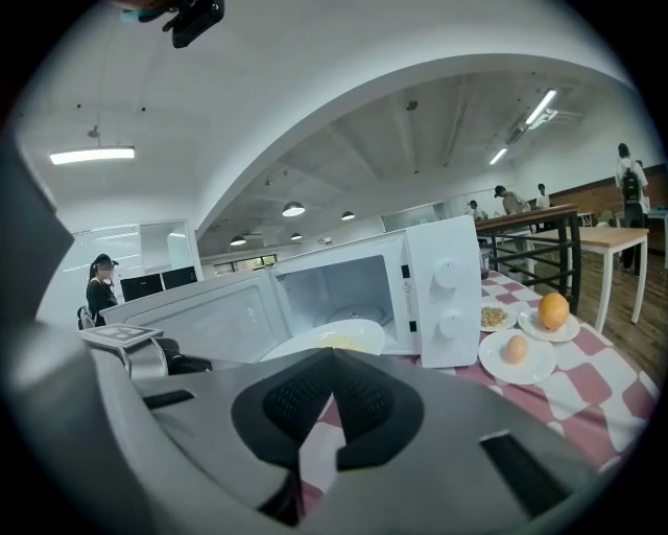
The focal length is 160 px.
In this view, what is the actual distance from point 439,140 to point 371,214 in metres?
2.567

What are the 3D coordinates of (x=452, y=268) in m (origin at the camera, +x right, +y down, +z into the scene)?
(0.154, 0.002, 0.174)

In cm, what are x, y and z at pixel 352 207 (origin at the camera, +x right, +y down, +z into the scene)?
(57.6, -179.3, 456.9)

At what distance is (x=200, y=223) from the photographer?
2235 millimetres

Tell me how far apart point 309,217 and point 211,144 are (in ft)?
11.862

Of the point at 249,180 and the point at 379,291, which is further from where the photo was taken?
the point at 249,180

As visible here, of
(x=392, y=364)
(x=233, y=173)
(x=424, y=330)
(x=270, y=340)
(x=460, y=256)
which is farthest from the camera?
(x=233, y=173)

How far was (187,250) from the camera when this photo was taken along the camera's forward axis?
223.2 centimetres

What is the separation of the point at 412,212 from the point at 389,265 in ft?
14.837

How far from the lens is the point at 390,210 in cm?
414.1

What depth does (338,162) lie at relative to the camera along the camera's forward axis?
303.3 cm

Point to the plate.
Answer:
(326, 340)

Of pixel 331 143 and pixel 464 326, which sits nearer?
pixel 464 326

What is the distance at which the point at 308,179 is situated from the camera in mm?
3330

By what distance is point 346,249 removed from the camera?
287 mm

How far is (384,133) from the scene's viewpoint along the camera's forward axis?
2.277 m

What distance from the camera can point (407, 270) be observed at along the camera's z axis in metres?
0.244

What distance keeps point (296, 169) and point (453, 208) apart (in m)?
3.953
